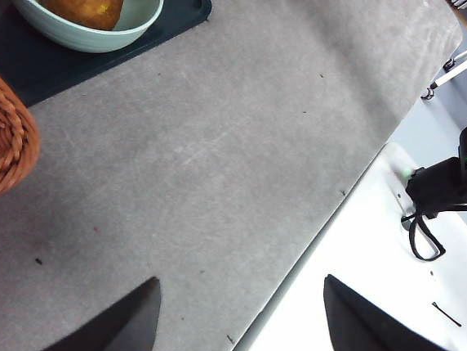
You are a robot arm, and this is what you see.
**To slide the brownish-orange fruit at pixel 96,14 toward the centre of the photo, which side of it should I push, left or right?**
left

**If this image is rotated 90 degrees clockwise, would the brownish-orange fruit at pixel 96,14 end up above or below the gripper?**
above

